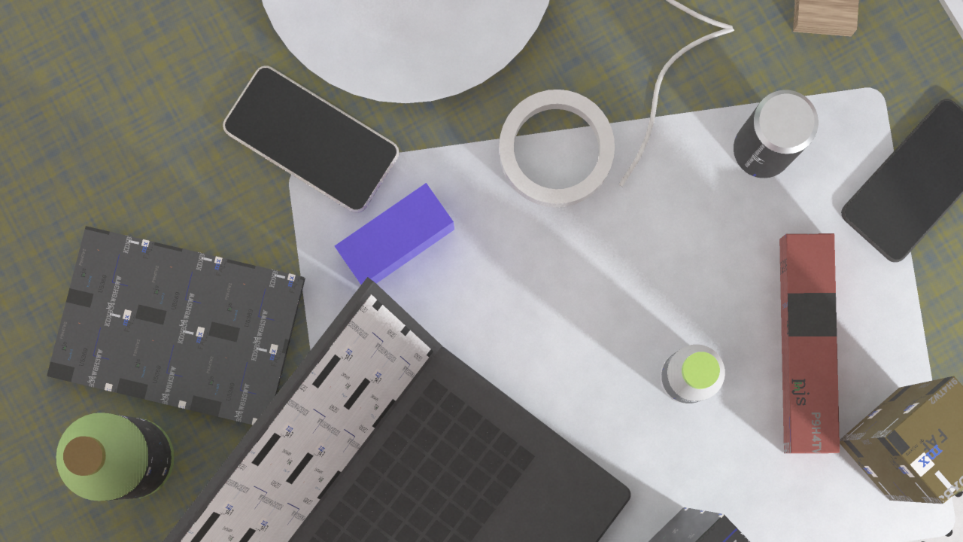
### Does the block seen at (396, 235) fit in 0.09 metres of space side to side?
Yes.

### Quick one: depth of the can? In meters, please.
About 1.50 metres.

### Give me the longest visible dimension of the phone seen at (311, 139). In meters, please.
About 0.15 metres.

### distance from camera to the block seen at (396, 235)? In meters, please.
About 1.58 metres.

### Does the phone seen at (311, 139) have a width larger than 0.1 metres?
No.

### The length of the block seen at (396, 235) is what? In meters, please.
About 0.10 metres.

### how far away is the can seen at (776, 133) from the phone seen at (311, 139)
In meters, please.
About 0.41 metres.

